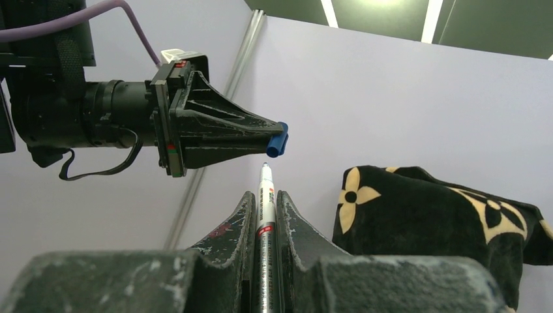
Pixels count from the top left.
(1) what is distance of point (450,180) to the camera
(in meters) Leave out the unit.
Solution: 0.708
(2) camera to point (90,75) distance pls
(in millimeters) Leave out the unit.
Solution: 580
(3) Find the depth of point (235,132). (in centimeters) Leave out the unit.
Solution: 22.3
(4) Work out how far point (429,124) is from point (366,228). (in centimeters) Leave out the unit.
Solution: 35.6
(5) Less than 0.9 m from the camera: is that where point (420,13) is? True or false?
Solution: False.
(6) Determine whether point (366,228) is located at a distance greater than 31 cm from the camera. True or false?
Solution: True.
